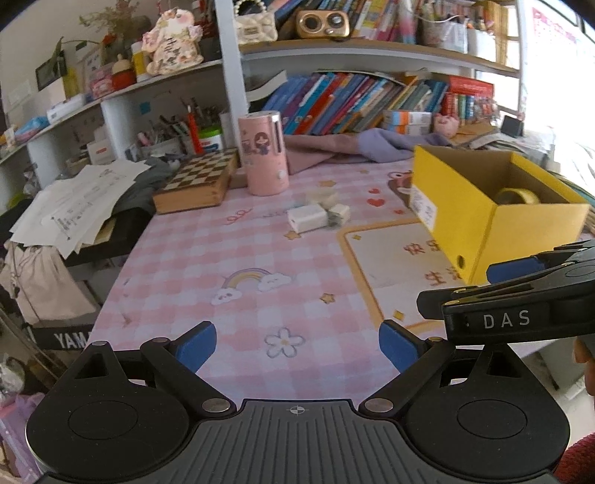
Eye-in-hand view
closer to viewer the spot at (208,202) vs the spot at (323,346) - The spot at (323,346).
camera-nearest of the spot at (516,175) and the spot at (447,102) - The spot at (516,175).
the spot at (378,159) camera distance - 66.2 cm.
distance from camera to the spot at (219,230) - 46.5 cm.
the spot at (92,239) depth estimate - 45.3 cm.
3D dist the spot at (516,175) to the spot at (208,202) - 62.7 cm.
